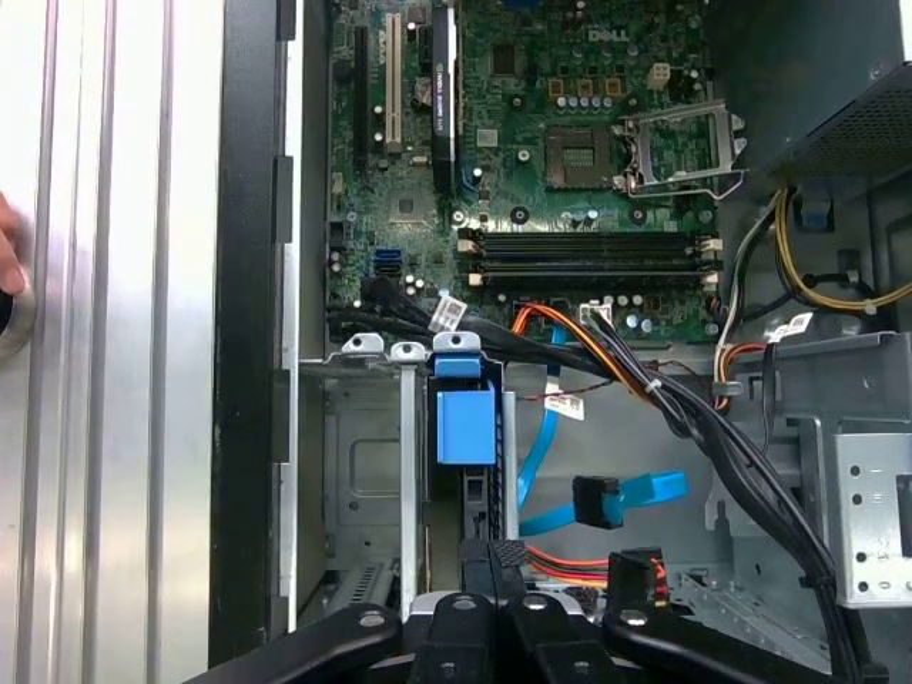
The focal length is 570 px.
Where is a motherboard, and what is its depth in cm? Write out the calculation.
Position in the image: (570, 143)
Opposite edges: (332, 165), (735, 174)
Size in the image = sqrt((735 - 332)^2 + (174 - 165)^2) = 403 px
Physical size: about 24.5 cm
Distance from the camera = focal length * physical size / size in the image = 570 * 24.5 / 403 = 34.7 cm
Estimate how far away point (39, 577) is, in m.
0.351
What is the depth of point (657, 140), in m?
0.360
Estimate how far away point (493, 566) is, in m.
0.149
